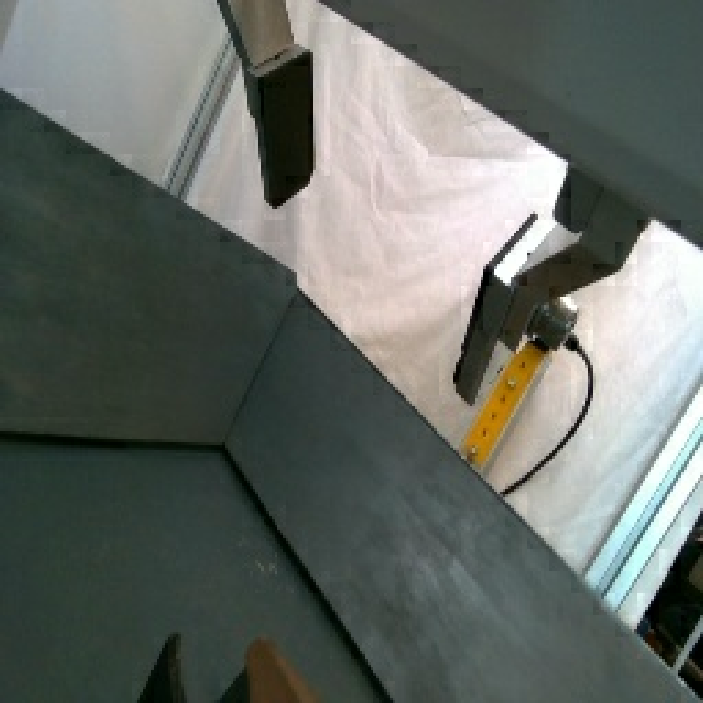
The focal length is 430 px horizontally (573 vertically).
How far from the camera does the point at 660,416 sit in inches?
19.11

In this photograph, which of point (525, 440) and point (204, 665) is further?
point (525, 440)

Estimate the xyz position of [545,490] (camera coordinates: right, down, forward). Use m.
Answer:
(0.253, 0.128, 0.537)

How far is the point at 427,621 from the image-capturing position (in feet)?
1.315

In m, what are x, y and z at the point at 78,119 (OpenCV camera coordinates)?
(-0.505, -0.336, 0.810)

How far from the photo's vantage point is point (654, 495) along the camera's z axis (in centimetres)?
45.5

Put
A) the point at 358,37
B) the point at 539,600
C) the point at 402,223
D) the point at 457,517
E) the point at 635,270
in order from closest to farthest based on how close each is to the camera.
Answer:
the point at 539,600 < the point at 457,517 < the point at 635,270 < the point at 402,223 < the point at 358,37

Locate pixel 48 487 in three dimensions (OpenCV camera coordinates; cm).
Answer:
(-22.2, 7.5, 31.9)

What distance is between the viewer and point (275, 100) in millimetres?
141

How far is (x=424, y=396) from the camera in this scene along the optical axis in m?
0.604

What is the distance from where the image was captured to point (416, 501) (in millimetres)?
468

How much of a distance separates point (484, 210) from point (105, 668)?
0.601m

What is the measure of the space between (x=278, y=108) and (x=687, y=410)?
1.684 feet

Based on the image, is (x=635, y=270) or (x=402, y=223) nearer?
(x=635, y=270)

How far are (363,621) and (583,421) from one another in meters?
0.328

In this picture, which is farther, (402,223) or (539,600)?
(402,223)

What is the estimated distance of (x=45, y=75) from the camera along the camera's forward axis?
2.477 ft

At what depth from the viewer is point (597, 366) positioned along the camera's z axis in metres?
0.528

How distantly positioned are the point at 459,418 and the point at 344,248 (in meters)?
0.290

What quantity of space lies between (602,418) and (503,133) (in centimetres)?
34.7

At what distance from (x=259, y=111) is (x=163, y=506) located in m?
0.319

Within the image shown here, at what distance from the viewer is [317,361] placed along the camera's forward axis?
22.54 inches

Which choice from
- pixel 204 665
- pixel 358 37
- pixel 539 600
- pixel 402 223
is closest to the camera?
pixel 204 665
